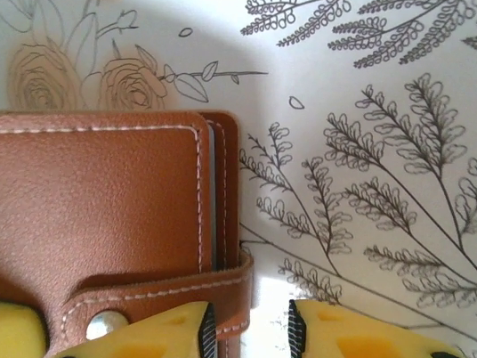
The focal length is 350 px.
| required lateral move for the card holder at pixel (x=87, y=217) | left |
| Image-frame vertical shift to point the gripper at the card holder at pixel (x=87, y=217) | up |
